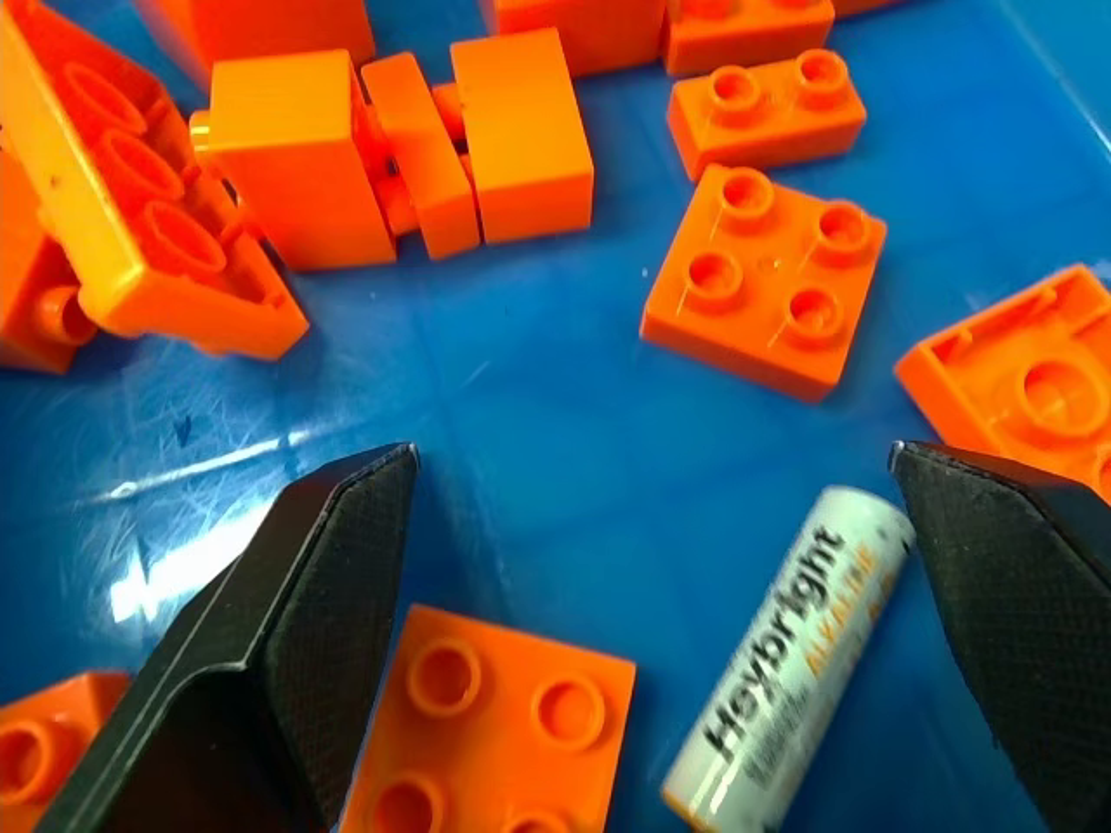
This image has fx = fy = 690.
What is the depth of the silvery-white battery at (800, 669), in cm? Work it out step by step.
Real span ≈ 1.4 cm
Edge pixels: (743, 641), (843, 691)
Span in the image = sqrt((843 - 743)^2 + (691 - 641)^2) = 112 px
Depth = focal length * real span / span in the image = 690 * 1.4 / 112 = 8.6 cm
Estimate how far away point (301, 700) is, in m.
0.06
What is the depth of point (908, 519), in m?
0.10
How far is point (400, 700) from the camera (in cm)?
8.8
